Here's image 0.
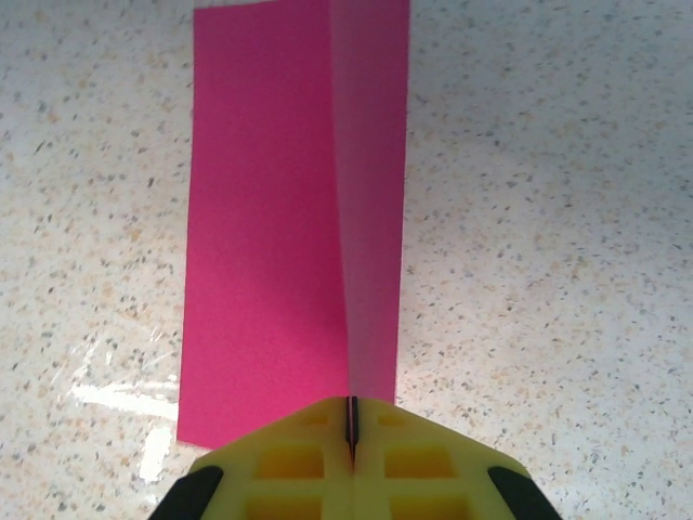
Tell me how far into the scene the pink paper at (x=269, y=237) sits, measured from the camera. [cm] 18.7 cm
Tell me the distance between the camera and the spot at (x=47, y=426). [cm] 19.1 cm
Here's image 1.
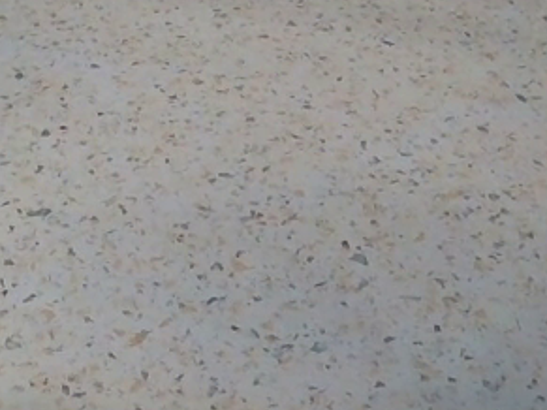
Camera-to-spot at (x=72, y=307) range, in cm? 20.8 cm
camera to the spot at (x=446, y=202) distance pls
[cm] 24.6 cm
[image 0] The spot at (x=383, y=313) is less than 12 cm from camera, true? no
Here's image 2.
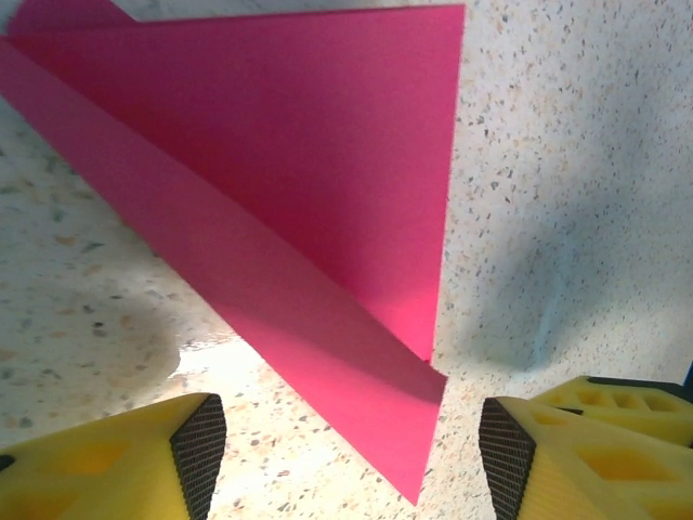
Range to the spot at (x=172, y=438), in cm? 6.9 cm
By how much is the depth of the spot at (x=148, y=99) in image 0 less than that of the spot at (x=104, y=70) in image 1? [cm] 10.1 cm
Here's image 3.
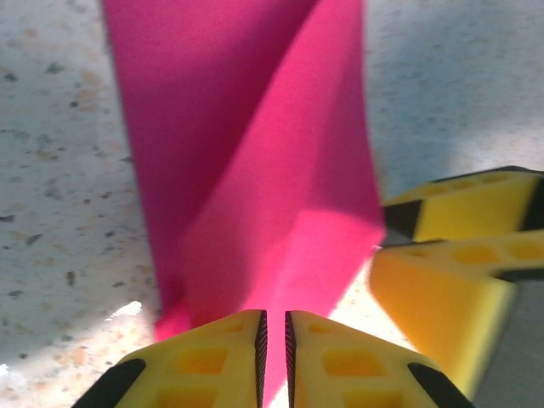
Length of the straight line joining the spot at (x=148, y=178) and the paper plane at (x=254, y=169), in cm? 3.5 cm
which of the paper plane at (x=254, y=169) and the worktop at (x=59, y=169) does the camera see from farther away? the paper plane
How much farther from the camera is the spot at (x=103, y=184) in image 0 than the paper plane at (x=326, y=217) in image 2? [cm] 7.3 cm
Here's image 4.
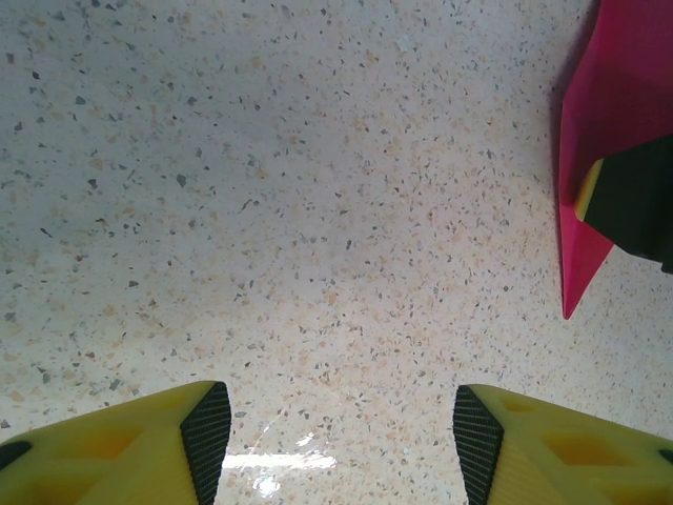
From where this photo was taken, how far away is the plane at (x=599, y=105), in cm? 24.8 cm
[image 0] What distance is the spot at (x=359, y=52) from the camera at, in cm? 18.8 cm
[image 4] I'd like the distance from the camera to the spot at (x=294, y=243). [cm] 16.8 cm
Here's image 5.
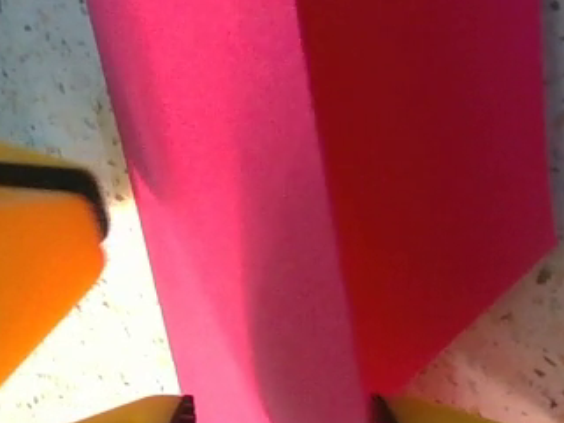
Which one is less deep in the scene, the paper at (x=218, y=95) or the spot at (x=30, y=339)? the paper at (x=218, y=95)
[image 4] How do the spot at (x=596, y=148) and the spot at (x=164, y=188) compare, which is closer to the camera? the spot at (x=164, y=188)
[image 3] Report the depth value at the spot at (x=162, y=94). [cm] 9.3 cm
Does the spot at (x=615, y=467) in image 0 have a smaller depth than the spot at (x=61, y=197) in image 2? no
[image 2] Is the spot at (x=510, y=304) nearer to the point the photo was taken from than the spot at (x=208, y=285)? no
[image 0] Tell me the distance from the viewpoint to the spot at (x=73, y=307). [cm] 18.8 cm
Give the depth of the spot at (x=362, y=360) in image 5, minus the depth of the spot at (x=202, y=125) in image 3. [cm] -2.5 cm
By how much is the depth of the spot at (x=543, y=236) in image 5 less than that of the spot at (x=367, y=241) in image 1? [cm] 14.5 cm
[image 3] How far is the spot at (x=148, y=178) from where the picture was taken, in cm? 9.5 cm
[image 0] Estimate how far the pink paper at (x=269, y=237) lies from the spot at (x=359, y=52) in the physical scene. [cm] 9.2 cm
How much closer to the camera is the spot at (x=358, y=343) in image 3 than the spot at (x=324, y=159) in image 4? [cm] 10.3 cm
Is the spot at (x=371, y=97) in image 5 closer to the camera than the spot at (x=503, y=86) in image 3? yes
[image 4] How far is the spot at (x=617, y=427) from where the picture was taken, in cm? 6.8 cm
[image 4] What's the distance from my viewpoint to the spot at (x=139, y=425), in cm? 6.9 cm
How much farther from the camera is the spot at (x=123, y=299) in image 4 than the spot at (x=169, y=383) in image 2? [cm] 3.8 cm
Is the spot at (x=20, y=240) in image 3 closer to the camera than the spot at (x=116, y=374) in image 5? yes
